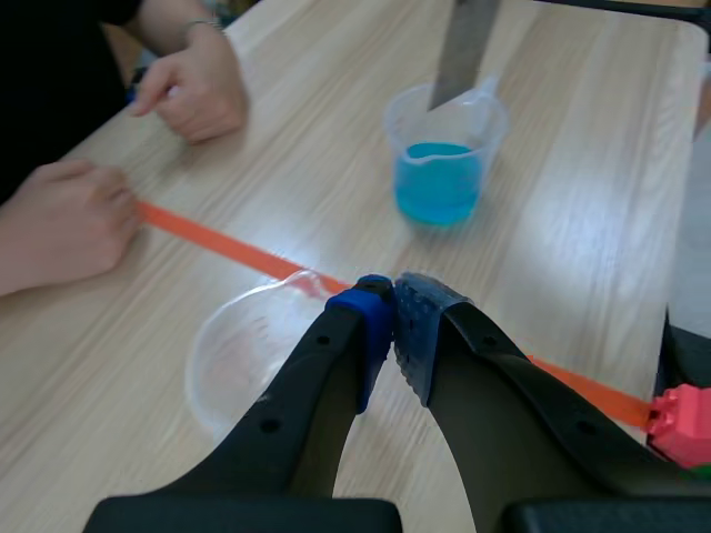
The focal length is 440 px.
Estimate the camera's range to the spot at (66, 494). Give it in cm. Reply in plain English.
=> Maybe 28 cm.
The spot at (607, 399) — depth? Give it in cm. Reply in plain English.
=> The depth is 29 cm.
I need the actual distance from the spot at (297, 284) to the spot at (98, 258), not the on-screen one. Give it in cm. Reply in plain English.
=> It comes to 21 cm.
What's nearer the camera in this picture, the spot at (347, 393) or the spot at (98, 258)? Reply in plain English.
=> Closer: the spot at (347, 393)
